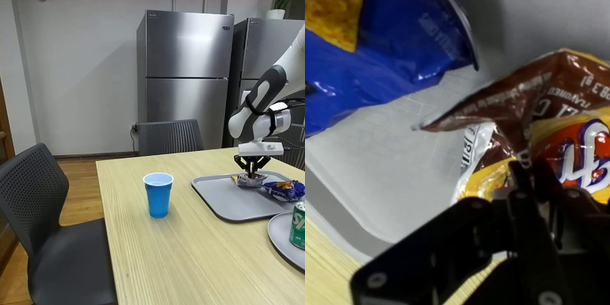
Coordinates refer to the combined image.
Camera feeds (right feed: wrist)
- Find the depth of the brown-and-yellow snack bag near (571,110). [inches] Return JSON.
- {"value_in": 5.8}
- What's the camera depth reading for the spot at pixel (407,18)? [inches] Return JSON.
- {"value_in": 4.9}
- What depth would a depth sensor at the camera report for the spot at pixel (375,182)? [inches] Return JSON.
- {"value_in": 9.2}
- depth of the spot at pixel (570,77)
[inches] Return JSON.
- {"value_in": 5.3}
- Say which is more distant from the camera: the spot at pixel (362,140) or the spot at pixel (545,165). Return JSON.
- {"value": "spot at pixel (362,140)"}
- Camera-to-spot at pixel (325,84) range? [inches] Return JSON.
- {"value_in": 6.1}
